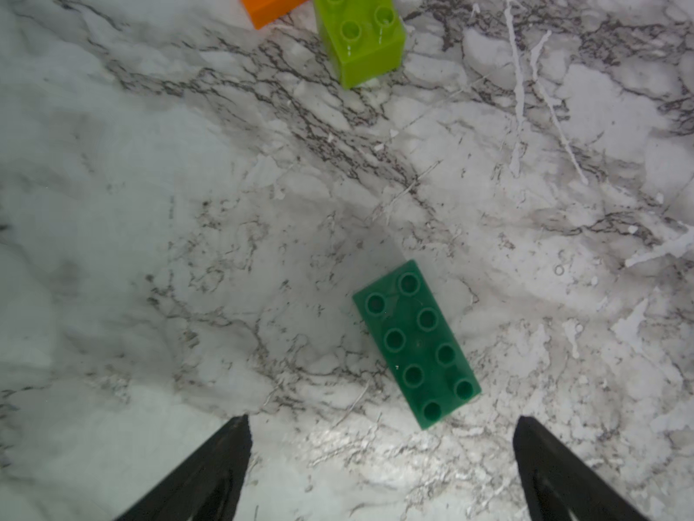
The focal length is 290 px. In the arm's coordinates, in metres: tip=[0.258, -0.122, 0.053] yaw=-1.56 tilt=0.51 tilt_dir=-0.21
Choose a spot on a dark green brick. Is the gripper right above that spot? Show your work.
Dark green brick: pixel (416, 346)
Going straight down, the gripper lands at: (366, 379)
Error right in the image ~ 0.020 m
Error up in the image ~ 0.019 m
Image right, in the arm's axes = (cos(yaw), sin(yaw)) = (cos(-1.56), sin(-1.56)) = (0.011, -1.000)
Image up, in the arm's axes = (-sin(yaw), cos(yaw)) = (1.000, 0.011)
Move = error right * image right + error up * image up = 0.020 * (0.011, -1.000) + 0.019 * (1.000, 0.011) = (0.019, -0.020) m
Goal = tip + move = (0.258, -0.122) + (0.019, -0.020) = (0.277, -0.142) m
Length of the move = sqrt(0.019**2 + (-0.020)**2) = 0.028 m
Lined up (within 0.02 m)? 0.028 >= 0.02, so no
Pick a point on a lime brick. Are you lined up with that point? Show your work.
Lime brick: pixel (362, 40)
Going straight down, the gripper lands at: (366, 379)
Error right in the image ~ -0.002 m
Error up in the image ~ 0.141 m
Image right, in the arm's axes = (cos(yaw), sin(yaw)) = (cos(-1.56), sin(-1.56)) = (0.011, -1.000)
Image up, in the arm's axes = (-sin(yaw), cos(yaw)) = (1.000, 0.011)
Move = error right * image right + error up * image up = -0.002 * (0.011, -1.000) + 0.141 * (1.000, 0.011) = (0.141, 0.004) m
Goal = tip + move = (0.258, -0.122) + (0.141, 0.004) = (0.399, -0.118) m
Length of the move = sqrt(0.141**2 + 0.004**2) = 0.141 m
Lined up (within 0.02 m)? 0.141 >= 0.02, so no
